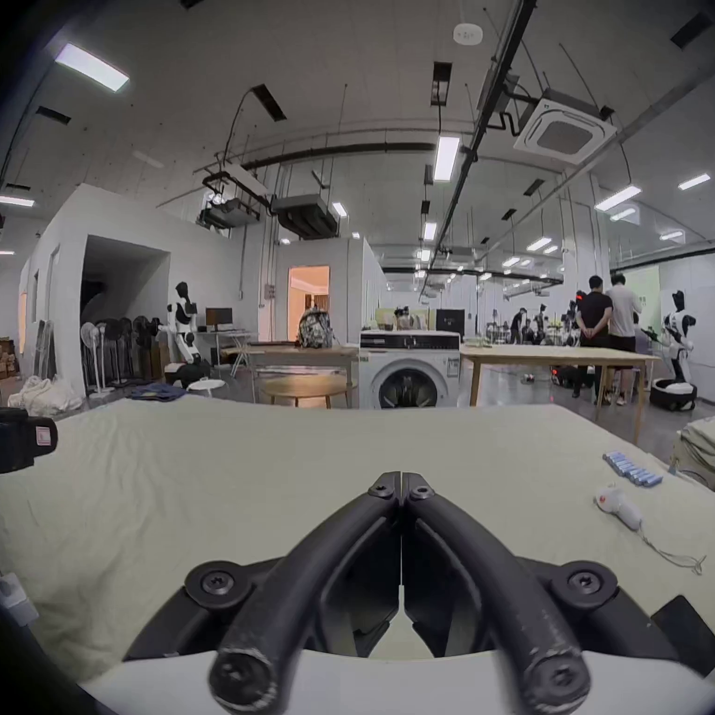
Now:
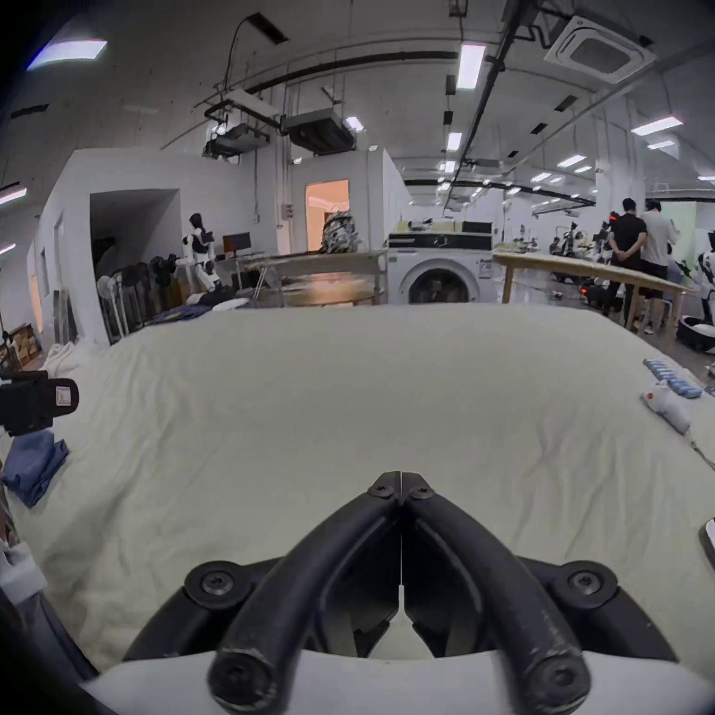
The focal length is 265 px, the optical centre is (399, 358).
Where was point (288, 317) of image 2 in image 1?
[260, 416]
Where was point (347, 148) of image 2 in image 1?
[330, 234]
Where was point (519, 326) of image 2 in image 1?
[480, 432]
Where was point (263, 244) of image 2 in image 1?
[244, 321]
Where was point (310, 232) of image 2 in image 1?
[290, 314]
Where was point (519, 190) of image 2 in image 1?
[491, 276]
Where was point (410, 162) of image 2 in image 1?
[389, 249]
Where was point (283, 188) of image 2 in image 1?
[268, 268]
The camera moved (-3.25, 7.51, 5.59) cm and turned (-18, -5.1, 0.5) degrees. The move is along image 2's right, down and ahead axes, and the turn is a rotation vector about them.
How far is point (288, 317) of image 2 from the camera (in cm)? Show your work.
In image 1: (260, 416)
Lens distortion: too large to triangulate
Estimated depth ≈ 88.8 cm
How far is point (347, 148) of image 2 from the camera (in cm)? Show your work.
In image 1: (330, 234)
Lens distortion: too large to triangulate
Estimated depth ≈ 492.4 cm
